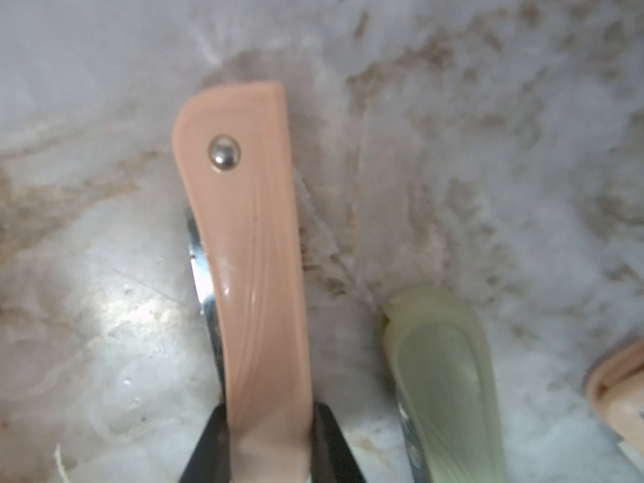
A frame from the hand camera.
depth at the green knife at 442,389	3.4 inches
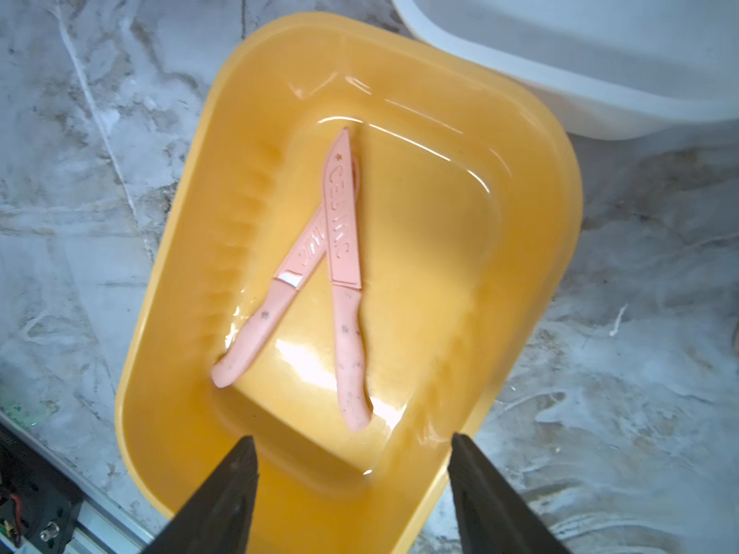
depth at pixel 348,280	7.4 inches
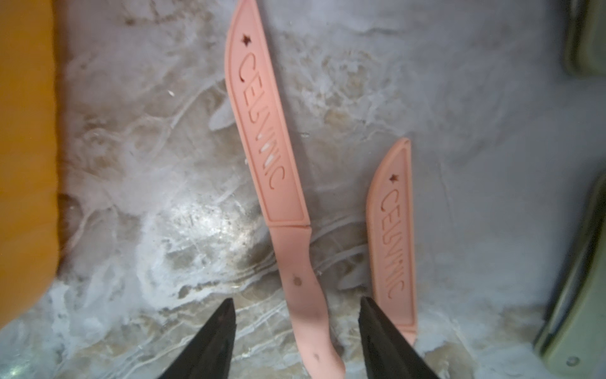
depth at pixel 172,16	3.2 inches
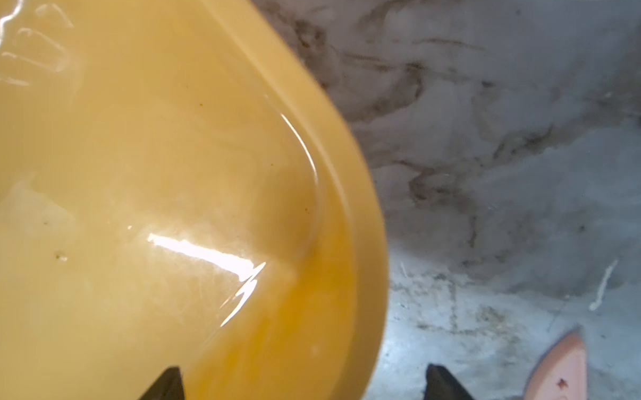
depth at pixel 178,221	5.1 inches
